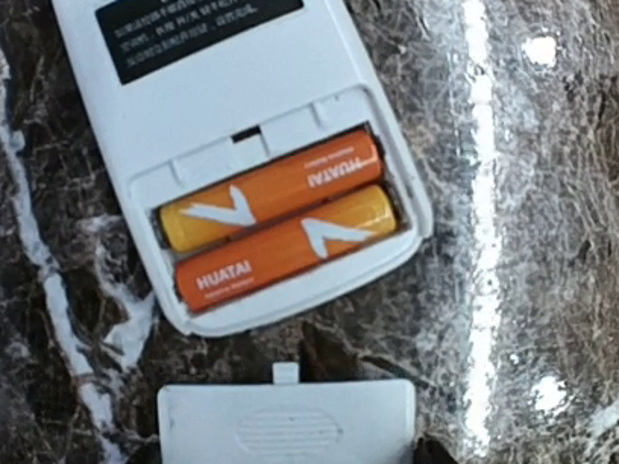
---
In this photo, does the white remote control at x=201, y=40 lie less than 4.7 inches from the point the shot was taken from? Yep
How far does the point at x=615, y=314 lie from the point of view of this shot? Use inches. 4.6 inches
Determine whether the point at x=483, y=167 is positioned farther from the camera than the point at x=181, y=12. Yep
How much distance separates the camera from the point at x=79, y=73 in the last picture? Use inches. 3.5 inches
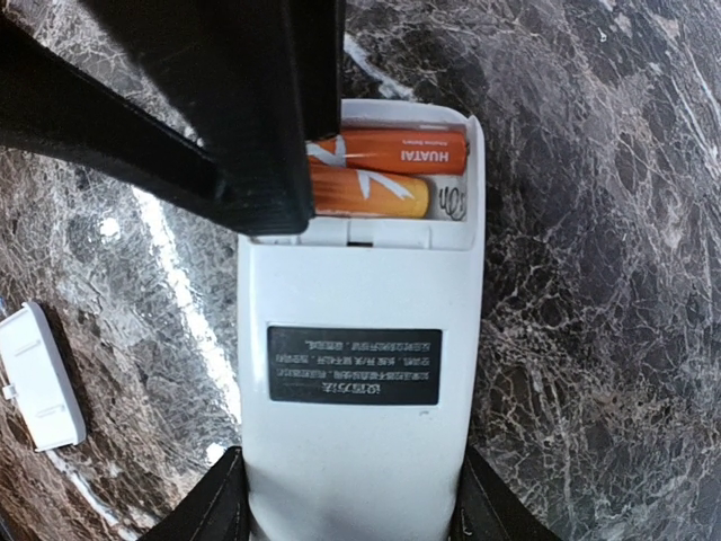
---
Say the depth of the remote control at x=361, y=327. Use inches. 3.1 inches
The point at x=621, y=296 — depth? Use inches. 3.9 inches
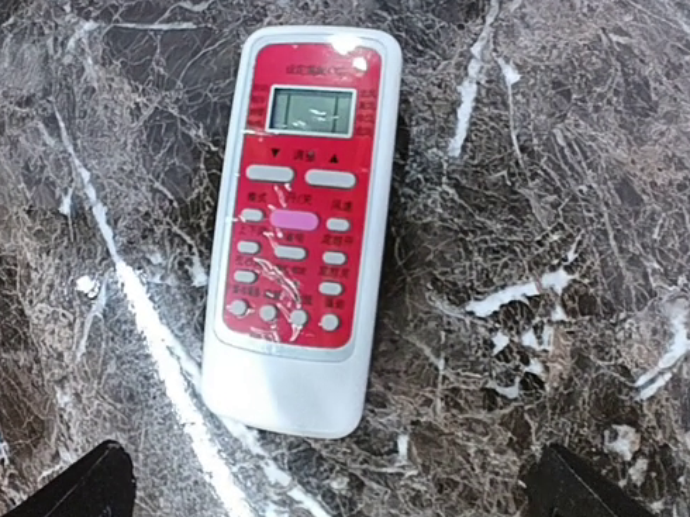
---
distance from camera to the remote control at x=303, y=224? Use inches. 5.6 inches
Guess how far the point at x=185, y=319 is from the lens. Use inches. 6.7 inches
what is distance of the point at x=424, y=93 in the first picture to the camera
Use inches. 4.3 inches
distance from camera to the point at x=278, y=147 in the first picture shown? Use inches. 3.7 inches
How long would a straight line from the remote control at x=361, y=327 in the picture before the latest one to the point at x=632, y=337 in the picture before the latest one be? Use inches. 3.5 inches
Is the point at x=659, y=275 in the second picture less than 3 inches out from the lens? Nope
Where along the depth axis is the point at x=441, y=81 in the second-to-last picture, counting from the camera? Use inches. 3.9 inches
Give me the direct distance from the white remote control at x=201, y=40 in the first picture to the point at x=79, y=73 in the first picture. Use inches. 1.0 inches
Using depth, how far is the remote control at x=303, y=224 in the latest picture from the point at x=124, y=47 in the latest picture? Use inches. 5.0 inches
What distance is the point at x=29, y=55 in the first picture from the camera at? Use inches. 4.1 inches
